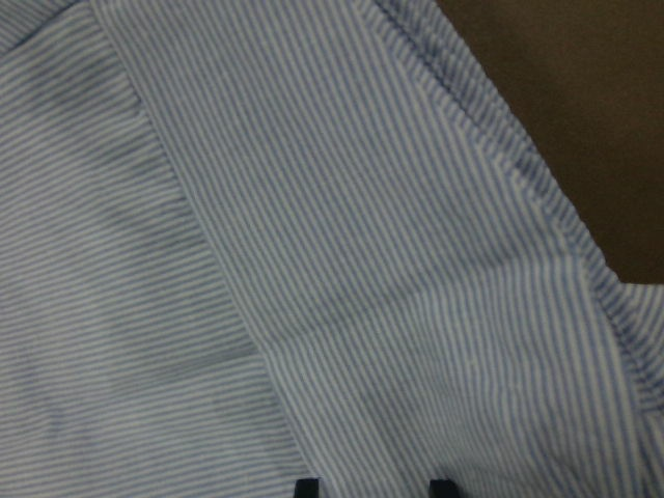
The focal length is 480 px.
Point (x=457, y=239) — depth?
5.1 inches
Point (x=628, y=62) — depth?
5.3 inches
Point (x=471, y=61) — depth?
5.2 inches
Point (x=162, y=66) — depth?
5.7 inches
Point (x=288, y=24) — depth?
5.2 inches
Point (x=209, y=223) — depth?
5.9 inches
